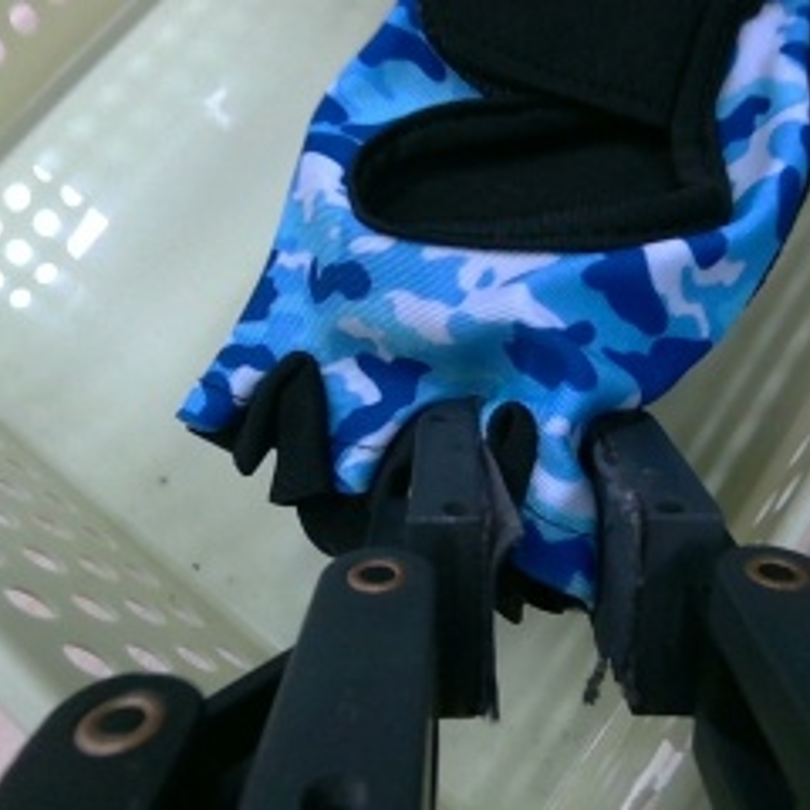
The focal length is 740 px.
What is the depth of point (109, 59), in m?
0.254
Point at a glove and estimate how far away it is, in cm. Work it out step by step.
Location: (548, 187)
Endpoints: (304, 154), (716, 339)
Apparent span = √((716 - 304)² + (339 - 154)²) = 452 px
True span ≈ 5.9 cm
Distance = focal length × true span / apparent span = 740 × 5.9 / 452 = 9.7 cm
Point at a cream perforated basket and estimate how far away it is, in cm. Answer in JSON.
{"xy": [28, 153], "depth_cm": 24.3}
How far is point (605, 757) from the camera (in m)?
0.156
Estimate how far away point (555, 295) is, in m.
0.087
